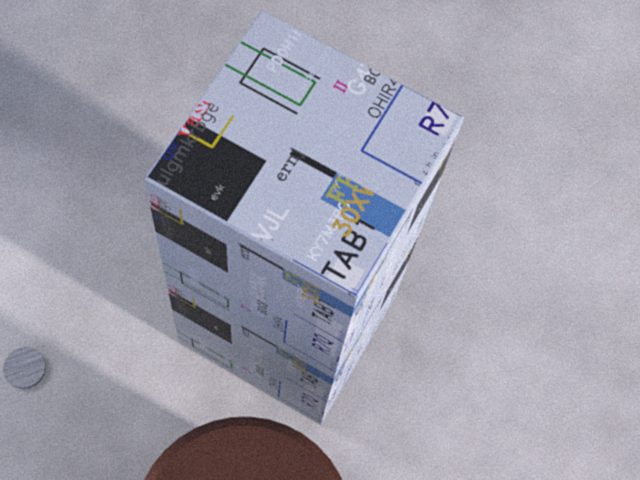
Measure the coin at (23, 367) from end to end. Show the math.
Actual size ≈ 1.8 cm
Edge pixels: (5, 377), (43, 358)
Size in pixels = √((43 - 5)² + (377 - 358)²) = 42 px
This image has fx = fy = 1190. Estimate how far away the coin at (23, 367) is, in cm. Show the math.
Depth = focal length × actual size / size in pixels = 1190 × 1.8 / 42 = 51.0 cm
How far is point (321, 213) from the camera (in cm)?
35.1
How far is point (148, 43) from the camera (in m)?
0.58
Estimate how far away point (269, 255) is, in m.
0.35
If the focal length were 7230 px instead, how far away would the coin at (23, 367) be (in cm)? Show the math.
Depth = focal length × actual size / size in pixels = 7230 × 1.8 / 42 = 309.9 cm
